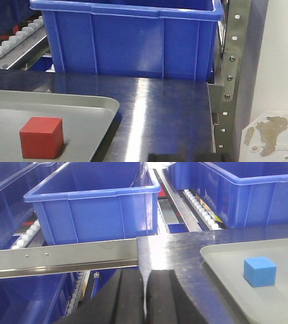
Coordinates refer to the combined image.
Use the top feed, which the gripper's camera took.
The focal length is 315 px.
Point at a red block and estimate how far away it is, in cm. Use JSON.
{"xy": [41, 137], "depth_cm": 34.2}
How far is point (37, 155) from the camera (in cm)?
35.2
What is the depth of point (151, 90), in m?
0.56
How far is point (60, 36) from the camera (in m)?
0.60
